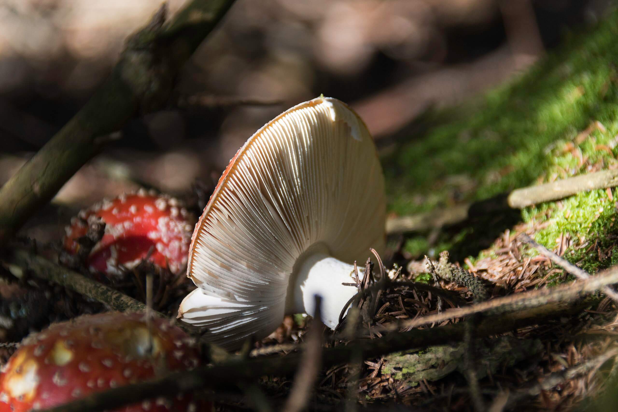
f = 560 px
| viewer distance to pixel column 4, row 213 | 0.25 metres |
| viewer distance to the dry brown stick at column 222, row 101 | 0.29 metres |
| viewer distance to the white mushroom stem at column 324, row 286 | 0.26 metres |
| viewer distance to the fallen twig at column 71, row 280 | 0.25 metres |
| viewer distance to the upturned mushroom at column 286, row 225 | 0.24 metres |
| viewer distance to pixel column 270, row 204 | 0.23 metres |
